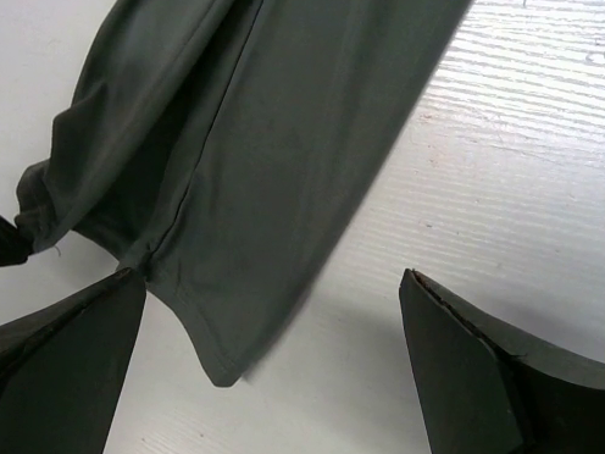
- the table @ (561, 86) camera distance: 20.3 cm
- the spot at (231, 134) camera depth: 28.4 cm
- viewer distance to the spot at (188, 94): 29.2 cm
